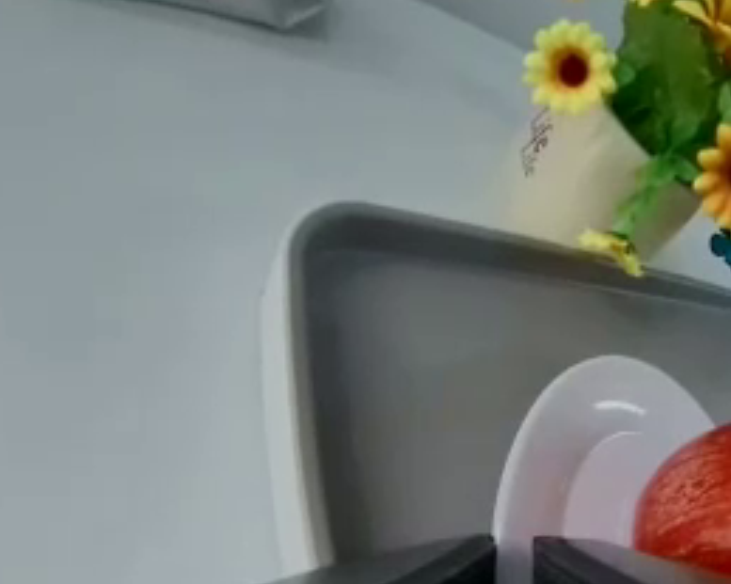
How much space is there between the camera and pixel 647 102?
0.163 m

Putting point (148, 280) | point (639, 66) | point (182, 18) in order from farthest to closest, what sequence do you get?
point (182, 18) → point (639, 66) → point (148, 280)

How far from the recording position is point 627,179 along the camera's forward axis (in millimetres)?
171

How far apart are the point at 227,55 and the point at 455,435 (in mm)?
215

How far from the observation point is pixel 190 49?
8.25 inches

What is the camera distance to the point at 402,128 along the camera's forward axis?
23.5cm

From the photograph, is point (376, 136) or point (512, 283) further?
point (376, 136)

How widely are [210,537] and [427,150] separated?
203 mm

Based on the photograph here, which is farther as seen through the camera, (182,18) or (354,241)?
(182,18)

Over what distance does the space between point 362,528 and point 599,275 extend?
0.159 m

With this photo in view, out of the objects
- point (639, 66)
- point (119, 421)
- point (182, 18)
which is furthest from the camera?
point (182, 18)

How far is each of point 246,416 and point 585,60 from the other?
0.560 feet

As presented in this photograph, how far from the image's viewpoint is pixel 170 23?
0.707 feet

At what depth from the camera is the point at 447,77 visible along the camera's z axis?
0.295 meters

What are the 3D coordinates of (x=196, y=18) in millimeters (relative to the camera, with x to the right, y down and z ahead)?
(-100, -148, 225)

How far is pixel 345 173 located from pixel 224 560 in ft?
0.517

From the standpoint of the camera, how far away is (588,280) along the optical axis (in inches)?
7.31

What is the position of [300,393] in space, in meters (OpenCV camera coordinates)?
(-0.016, 0.023, 0.100)

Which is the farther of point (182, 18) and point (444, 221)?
point (182, 18)

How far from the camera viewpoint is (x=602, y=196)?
181 mm

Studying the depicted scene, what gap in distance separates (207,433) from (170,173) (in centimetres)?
10.0

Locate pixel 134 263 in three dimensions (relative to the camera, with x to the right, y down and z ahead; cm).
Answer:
(-7.6, -1.0, 14.2)

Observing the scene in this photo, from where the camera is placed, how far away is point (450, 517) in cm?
10.8
